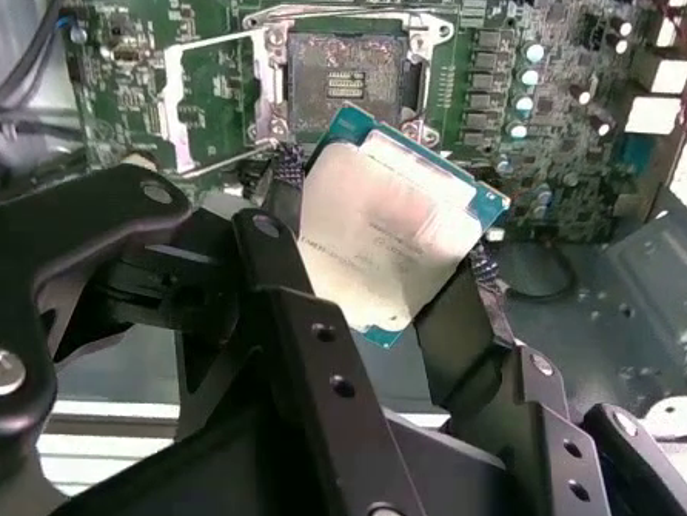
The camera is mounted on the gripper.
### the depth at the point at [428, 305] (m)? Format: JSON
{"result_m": 0.157}

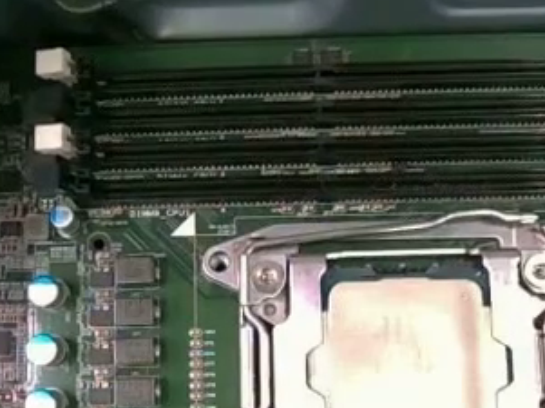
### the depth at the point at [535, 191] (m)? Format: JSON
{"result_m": 0.193}

